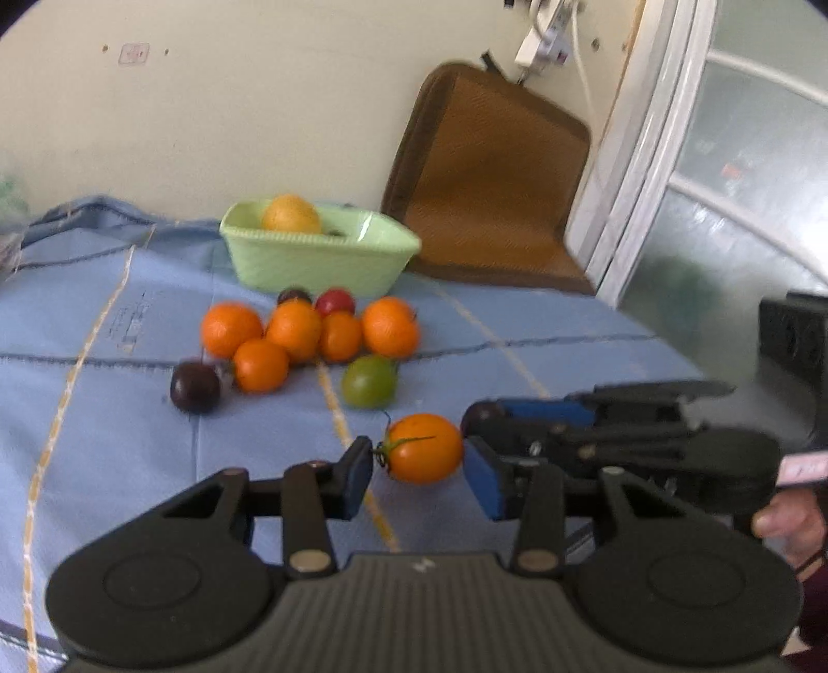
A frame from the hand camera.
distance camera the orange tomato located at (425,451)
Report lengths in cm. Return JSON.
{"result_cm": 14.6}
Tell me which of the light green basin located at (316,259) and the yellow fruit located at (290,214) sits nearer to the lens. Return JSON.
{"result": "light green basin"}
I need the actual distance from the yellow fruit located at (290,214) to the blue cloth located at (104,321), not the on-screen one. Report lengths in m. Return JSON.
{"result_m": 0.213}
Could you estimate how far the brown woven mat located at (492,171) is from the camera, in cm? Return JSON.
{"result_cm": 51.5}
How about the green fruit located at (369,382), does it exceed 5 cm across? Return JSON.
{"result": false}
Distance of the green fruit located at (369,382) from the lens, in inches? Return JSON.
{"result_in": 8.0}
